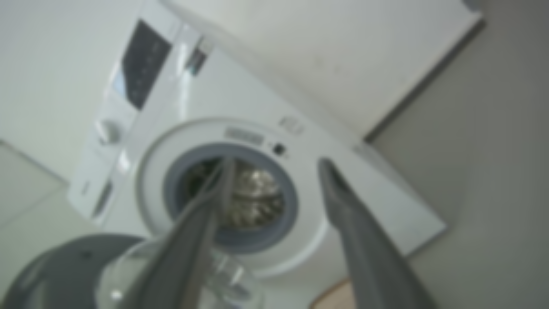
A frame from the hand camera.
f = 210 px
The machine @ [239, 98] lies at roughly 41.2 cm from the camera.
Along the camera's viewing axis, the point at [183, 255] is 6.5 cm out.
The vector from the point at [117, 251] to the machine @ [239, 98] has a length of 35.9 cm.
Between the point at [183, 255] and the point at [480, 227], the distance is 68.5 cm.
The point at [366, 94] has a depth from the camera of 95.2 cm.
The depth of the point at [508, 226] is 43.7 cm.
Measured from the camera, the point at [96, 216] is 58.6 cm away.
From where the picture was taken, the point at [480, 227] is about 48.3 cm away.
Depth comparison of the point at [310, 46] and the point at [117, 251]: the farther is the point at [310, 46].
